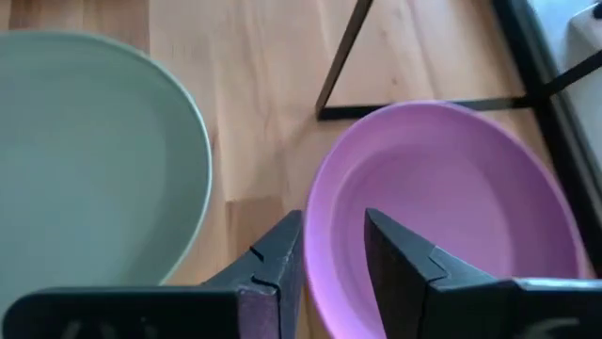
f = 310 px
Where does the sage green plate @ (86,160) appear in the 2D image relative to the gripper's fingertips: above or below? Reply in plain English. In the 2D image, the sage green plate @ (86,160) is above the gripper's fingertips.
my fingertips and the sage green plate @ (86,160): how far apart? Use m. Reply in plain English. The fingertips are 0.171 m from the sage green plate @ (86,160).
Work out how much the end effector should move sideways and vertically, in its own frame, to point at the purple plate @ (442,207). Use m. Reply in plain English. The in-plane displacement from the gripper axis to the purple plate @ (442,207) amounts to 0.091 m to the right and 0.051 m down.
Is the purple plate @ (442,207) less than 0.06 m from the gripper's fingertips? no
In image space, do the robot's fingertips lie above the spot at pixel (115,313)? Yes.
